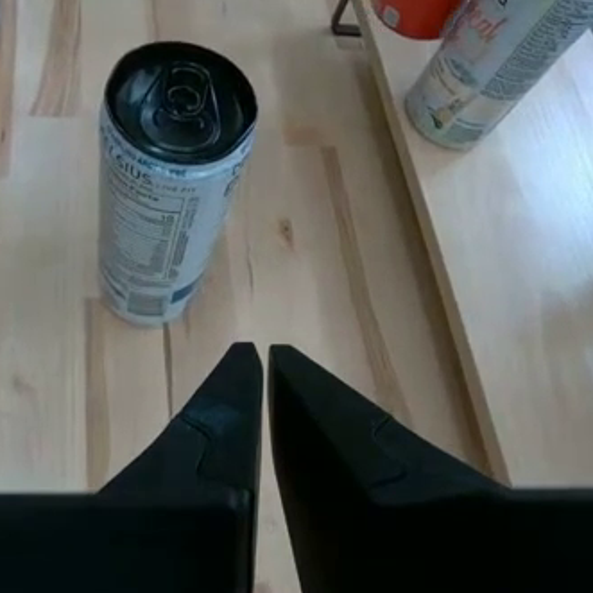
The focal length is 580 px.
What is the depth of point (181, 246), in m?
0.247
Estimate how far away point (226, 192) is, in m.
0.224
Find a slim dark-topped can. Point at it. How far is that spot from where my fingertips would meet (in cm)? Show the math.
Where the fingertips would meet: pixel (278, 374), depth ≈ 10.9 cm
Slim dark-topped can: pixel (178, 111), depth ≈ 20.4 cm
Forward = object depth − fingertip depth = 20.4 − 10.9 = 9.5 cm
Right of the fingertips ≈ -2.6 cm
Down from the fingertips ≈ -7.6 cm
Straight-line distance = √(forward² + right² + down²) = √(9.5² + (-2.6)² + (-7.6)²) = 12.4 cm
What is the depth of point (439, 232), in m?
0.343
